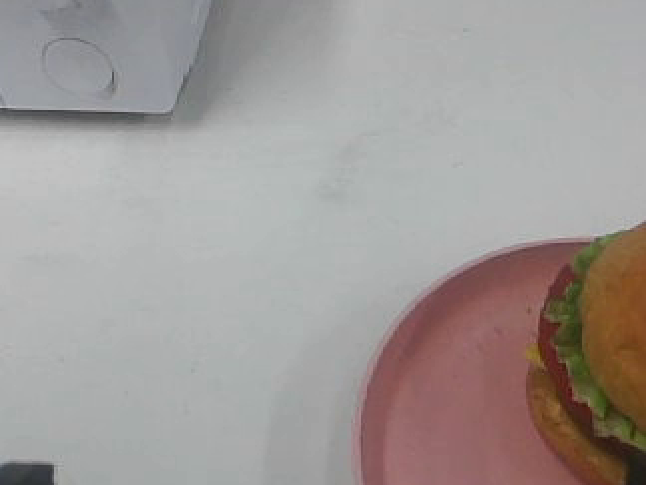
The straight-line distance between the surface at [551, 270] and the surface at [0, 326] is 25.0 cm.
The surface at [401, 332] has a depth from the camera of 40.8 cm.
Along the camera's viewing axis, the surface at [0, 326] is 45.7 cm out.
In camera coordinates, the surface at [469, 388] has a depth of 42.1 cm.
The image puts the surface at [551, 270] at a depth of 43.7 cm.
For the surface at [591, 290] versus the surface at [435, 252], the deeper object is the surface at [435, 252].
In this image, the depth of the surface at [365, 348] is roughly 44.0 cm.
